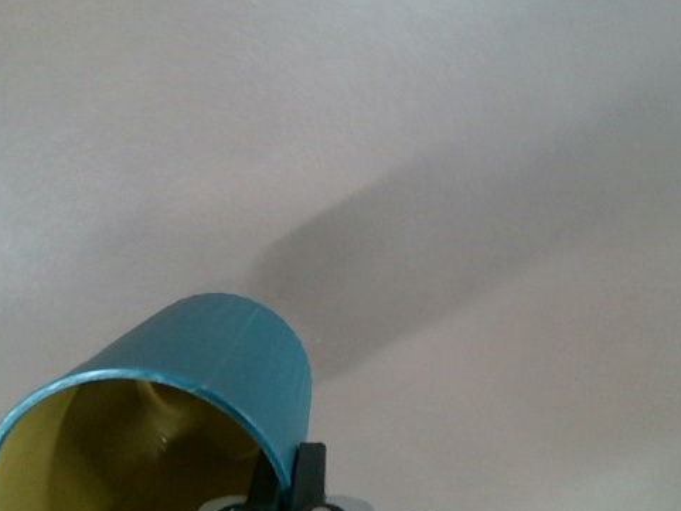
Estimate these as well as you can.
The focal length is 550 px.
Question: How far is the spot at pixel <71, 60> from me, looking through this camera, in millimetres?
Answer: 244 millimetres

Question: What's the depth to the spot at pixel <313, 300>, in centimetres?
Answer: 28 centimetres

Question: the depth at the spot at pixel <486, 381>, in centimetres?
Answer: 30 centimetres

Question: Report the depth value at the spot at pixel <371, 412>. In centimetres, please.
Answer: 30 centimetres

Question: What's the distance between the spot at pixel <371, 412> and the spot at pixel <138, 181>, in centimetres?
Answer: 17 centimetres

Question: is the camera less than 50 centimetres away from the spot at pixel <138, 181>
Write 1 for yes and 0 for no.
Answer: 1

